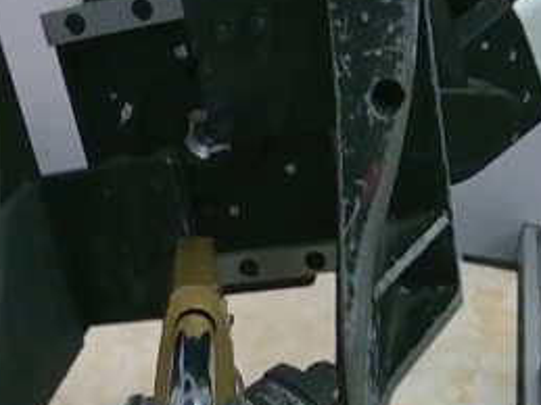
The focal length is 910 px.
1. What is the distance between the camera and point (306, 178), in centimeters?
25.4 centimeters
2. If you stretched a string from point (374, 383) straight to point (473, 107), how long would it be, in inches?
6.4 inches
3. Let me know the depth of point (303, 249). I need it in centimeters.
26.2 centimeters
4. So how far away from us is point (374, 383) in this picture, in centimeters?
19.4 centimeters
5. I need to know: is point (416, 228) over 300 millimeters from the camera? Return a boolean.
false
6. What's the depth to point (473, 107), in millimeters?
331 millimeters
